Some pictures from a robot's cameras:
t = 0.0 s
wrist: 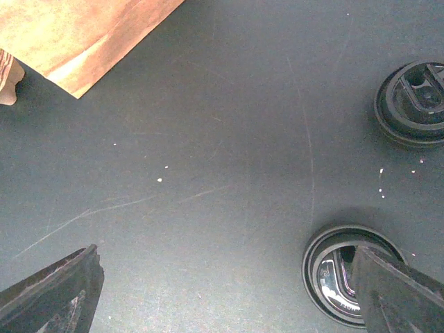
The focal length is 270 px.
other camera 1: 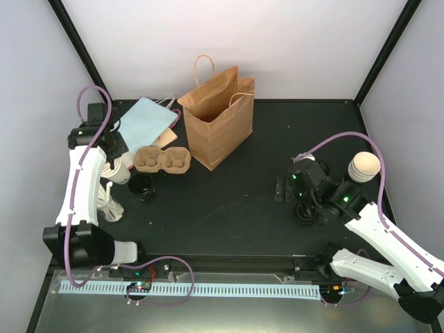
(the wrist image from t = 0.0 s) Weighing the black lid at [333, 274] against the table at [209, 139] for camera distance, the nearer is the black lid.
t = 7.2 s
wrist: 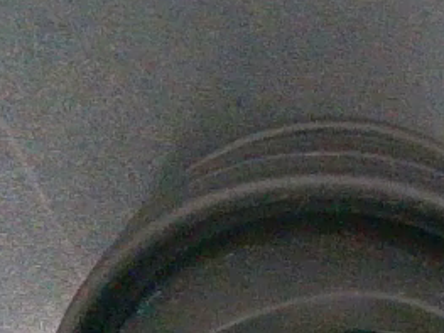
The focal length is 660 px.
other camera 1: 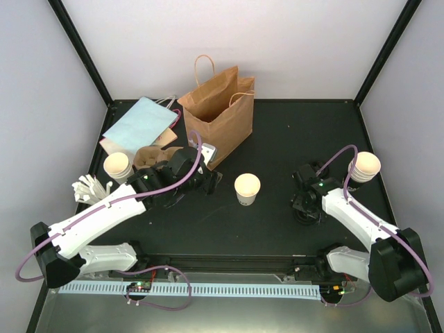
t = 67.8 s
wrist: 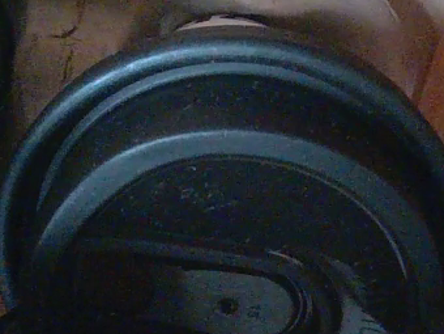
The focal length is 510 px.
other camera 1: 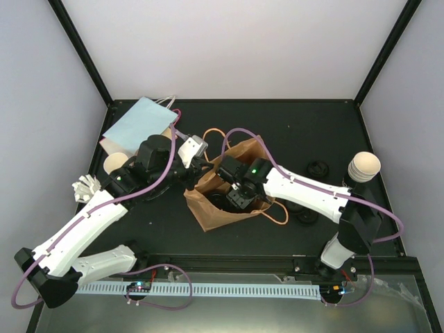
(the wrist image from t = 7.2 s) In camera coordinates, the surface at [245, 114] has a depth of 13 cm.
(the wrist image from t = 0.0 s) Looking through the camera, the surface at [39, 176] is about 36 cm away.
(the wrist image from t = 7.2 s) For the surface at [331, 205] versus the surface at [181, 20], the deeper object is the surface at [181, 20].
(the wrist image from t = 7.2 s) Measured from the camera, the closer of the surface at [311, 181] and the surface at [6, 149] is the surface at [311, 181].
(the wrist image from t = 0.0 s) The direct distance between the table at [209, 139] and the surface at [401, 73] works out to 21 cm.
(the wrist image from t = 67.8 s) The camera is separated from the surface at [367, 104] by 9 cm.
